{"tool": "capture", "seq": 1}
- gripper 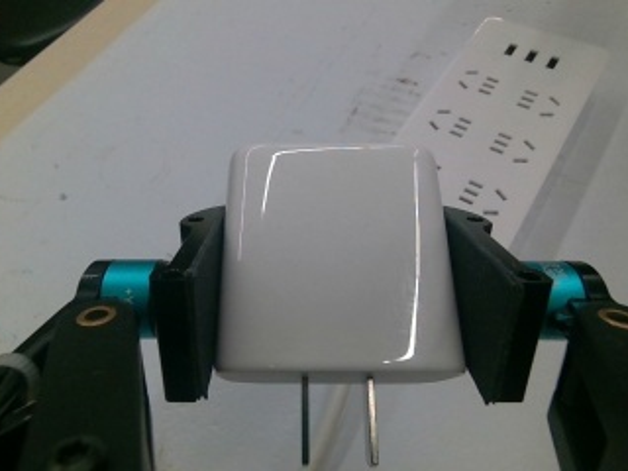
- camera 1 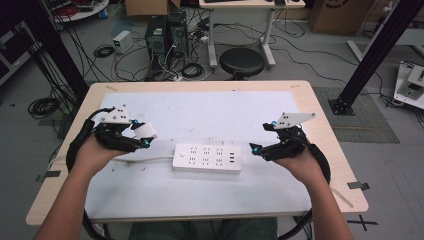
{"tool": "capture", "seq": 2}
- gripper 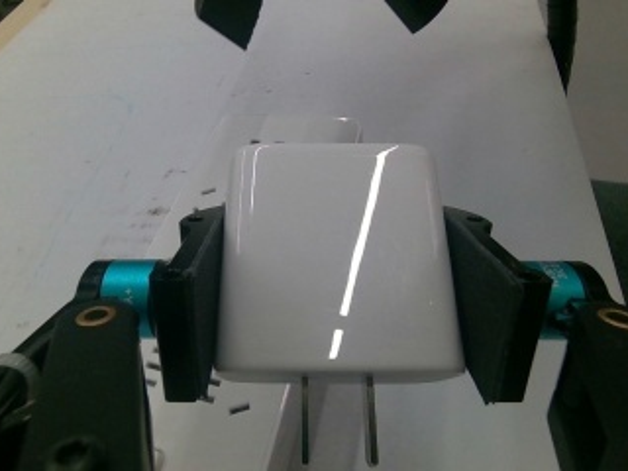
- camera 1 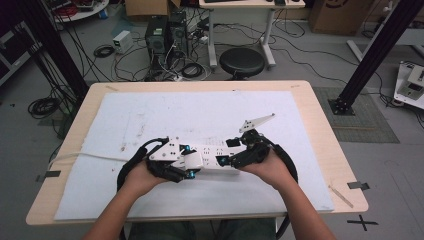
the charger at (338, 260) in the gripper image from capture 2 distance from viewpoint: 79 mm.
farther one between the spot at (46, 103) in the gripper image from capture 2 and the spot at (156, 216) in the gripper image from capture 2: The spot at (46, 103) in the gripper image from capture 2.
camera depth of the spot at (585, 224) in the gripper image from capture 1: 265 mm.
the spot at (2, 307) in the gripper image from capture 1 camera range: 253 mm.
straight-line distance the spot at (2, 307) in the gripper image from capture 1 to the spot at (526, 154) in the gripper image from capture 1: 332 mm.
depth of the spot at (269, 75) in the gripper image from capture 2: 335 mm.
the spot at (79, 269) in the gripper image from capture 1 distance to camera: 265 mm.
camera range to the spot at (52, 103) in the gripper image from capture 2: 350 mm.
